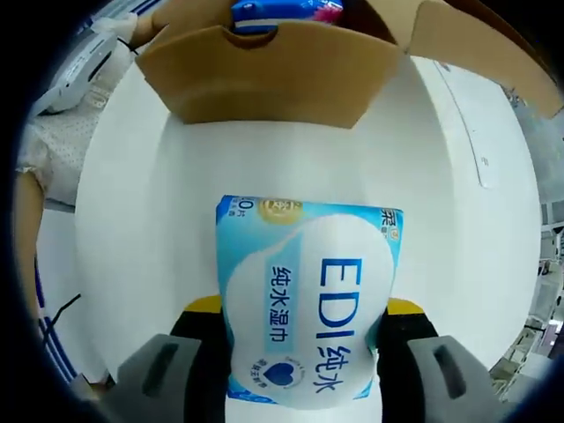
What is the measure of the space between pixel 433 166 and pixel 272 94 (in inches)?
6.49

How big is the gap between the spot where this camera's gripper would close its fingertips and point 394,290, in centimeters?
7.2

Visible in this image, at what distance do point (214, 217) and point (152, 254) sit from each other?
73mm

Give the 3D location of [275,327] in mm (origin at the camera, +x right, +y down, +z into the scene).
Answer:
(-9, 46, 65)

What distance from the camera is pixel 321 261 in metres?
0.070

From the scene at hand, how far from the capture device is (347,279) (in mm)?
70

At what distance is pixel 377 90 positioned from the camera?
0.296 feet

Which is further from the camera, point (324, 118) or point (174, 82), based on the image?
point (324, 118)

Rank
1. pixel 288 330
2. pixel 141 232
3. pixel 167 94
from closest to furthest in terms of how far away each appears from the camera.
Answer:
1. pixel 288 330
2. pixel 167 94
3. pixel 141 232

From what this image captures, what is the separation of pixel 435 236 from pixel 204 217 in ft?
0.670

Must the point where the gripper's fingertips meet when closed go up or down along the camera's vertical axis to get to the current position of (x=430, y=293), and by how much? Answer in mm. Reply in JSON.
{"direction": "down", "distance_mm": 21}

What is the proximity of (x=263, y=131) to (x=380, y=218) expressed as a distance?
0.114 m

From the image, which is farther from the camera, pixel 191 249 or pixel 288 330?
pixel 191 249

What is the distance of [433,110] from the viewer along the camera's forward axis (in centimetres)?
15.9

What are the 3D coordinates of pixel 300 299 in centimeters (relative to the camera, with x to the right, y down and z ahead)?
(0.1, 3.3, 6.8)

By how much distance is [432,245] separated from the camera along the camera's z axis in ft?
0.459

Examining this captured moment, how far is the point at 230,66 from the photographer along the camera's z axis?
0.251ft

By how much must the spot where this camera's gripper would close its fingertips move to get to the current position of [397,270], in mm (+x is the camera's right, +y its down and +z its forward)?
(73, -9, 8)

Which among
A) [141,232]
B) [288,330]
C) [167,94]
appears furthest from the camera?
[141,232]

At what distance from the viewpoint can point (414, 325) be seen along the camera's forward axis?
6.3 centimetres

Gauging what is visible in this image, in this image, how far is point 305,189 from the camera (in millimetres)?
137

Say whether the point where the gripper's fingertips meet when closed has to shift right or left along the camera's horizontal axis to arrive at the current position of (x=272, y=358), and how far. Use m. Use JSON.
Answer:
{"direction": "left", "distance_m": 0.022}

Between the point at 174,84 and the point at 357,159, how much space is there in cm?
15.2

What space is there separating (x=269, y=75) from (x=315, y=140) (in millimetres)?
67

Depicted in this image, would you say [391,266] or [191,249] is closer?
[391,266]

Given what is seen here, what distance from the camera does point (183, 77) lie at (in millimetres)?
78

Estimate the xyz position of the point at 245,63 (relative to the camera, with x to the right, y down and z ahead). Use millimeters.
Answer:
(-29, -85, 75)
